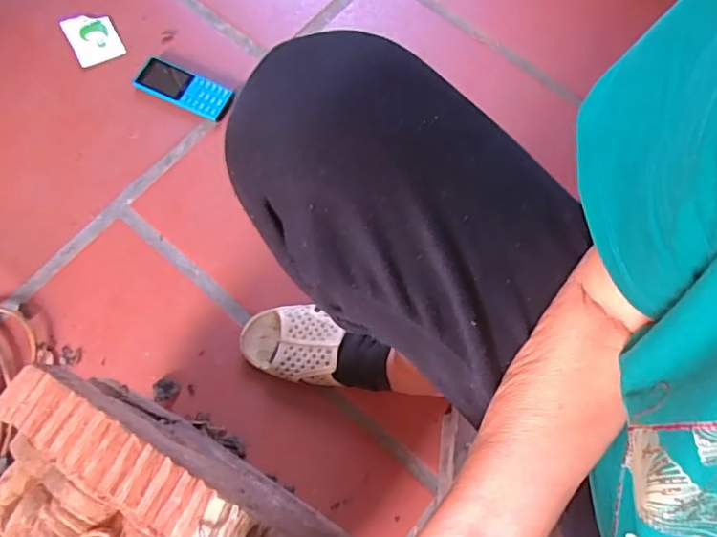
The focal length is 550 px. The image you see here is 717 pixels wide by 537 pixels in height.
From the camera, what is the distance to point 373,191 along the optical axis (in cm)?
24.7

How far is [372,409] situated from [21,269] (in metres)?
0.445

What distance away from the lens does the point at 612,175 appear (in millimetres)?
266

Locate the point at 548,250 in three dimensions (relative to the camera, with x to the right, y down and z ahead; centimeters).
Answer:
(11.0, -1.0, 31.8)

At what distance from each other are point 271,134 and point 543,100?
642 millimetres

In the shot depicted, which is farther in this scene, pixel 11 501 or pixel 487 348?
pixel 11 501

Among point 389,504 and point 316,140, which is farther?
point 389,504

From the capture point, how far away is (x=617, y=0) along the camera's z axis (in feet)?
2.945

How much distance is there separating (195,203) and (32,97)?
27.9 centimetres

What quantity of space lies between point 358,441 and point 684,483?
1.363 ft

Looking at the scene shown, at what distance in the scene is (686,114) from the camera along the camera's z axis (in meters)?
0.210

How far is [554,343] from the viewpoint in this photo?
0.315 meters

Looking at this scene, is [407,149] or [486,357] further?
[486,357]

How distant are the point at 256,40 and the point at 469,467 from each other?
2.181 ft

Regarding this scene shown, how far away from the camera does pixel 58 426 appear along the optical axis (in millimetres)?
389

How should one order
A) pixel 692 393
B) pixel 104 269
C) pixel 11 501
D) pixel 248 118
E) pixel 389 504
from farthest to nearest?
1. pixel 104 269
2. pixel 389 504
3. pixel 11 501
4. pixel 248 118
5. pixel 692 393

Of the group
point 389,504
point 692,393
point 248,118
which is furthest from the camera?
point 389,504

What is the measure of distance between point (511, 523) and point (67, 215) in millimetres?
616

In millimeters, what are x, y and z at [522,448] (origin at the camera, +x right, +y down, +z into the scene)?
(91, 100, 306)

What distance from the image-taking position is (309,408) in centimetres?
61.2

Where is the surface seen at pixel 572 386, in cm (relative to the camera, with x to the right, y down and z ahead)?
(11.9, 6.6, 30.6)

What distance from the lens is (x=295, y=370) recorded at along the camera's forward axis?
59.5cm

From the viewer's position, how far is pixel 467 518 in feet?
0.988
